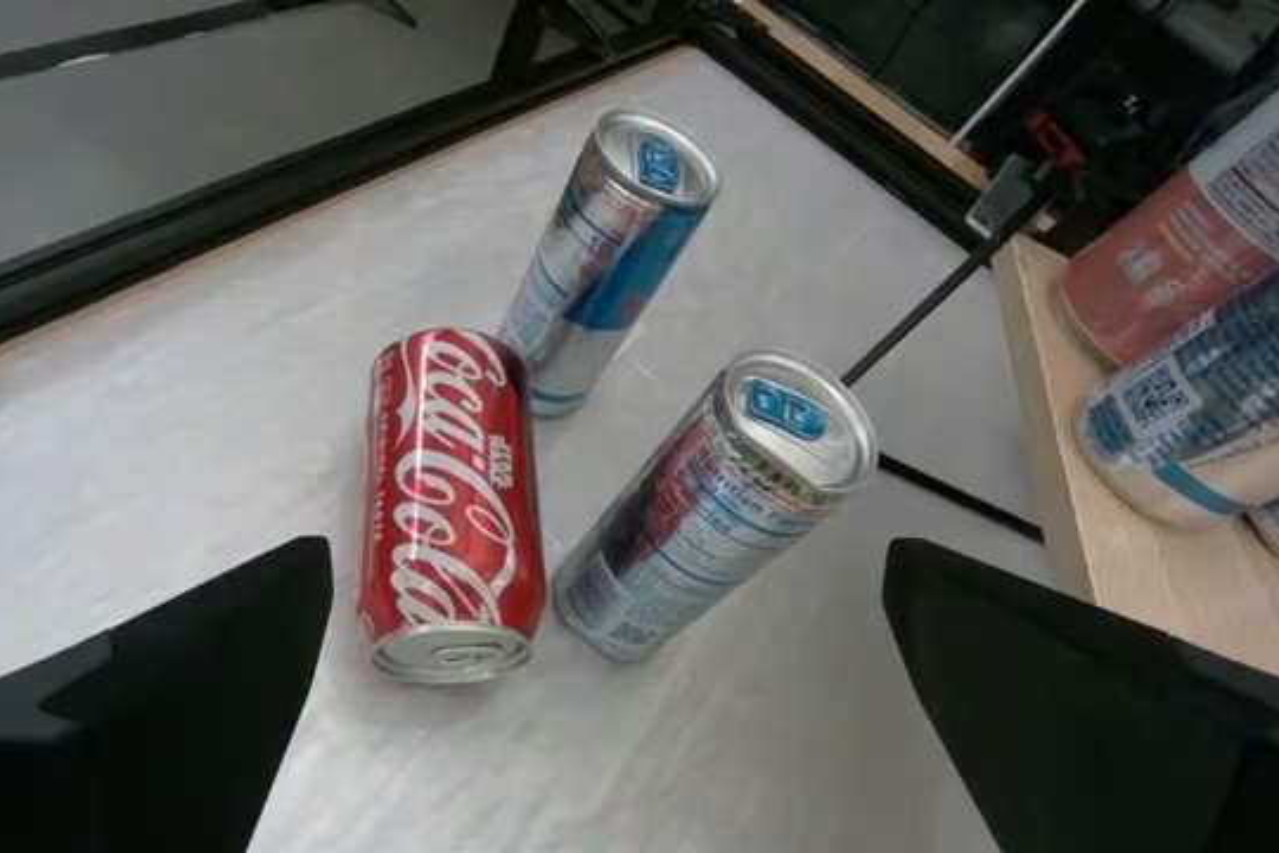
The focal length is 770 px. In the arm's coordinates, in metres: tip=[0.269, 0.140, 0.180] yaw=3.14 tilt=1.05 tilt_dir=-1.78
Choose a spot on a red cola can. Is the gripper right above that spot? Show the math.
Red cola can: pixel (451, 503)
Going straight down, the gripper lands at: (367, 827)
Error right in the image ≈ 0.003 m
Error up in the image ≈ 0.083 m
Image right, in the arm's axes = (cos(yaw), sin(yaw)) = (cos(3.14), sin(3.14)) = (-1.000, 0.002)
Image up, in the arm's axes = (-sin(yaw), cos(yaw)) = (-0.002, -1.000)
Move = error right × image right + error up × image up = 0.003 × (-1.000, 0.002) + 0.083 × (-0.002, -1.000) = (-0.003, -0.083) m
New position = tip + move = (0.269, 0.140) + (-0.003, -0.083) = (0.266, 0.057) m
Length of the move = √((-0.003)² + (-0.083)²) = 0.083 m
Lined up (within 0.02 m)? 0.083 ≥ 0.02, so no
